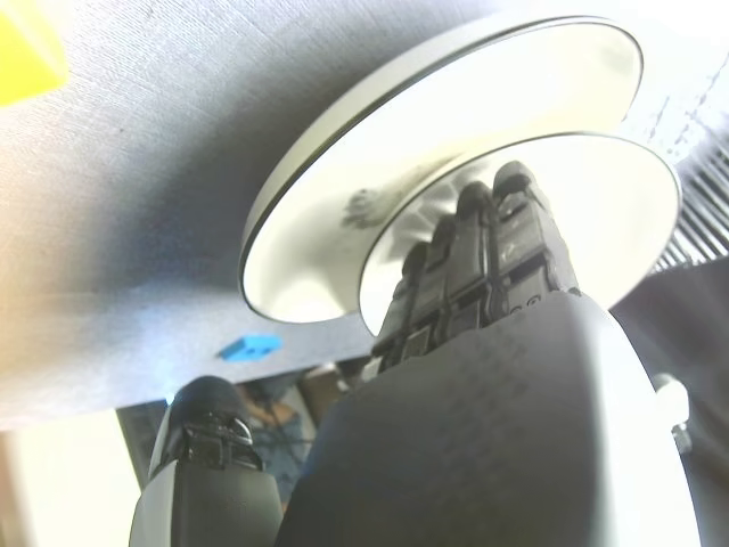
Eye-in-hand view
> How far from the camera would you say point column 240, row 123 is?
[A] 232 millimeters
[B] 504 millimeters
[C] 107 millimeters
[C]
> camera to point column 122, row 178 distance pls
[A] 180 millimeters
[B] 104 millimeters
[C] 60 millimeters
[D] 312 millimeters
[B]
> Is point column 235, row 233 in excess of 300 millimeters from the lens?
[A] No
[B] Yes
[A]
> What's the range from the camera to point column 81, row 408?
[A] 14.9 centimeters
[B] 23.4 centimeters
[B]
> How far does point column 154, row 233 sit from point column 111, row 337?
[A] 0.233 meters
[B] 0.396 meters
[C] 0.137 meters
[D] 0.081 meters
[D]
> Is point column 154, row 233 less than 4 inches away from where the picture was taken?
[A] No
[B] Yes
[A]
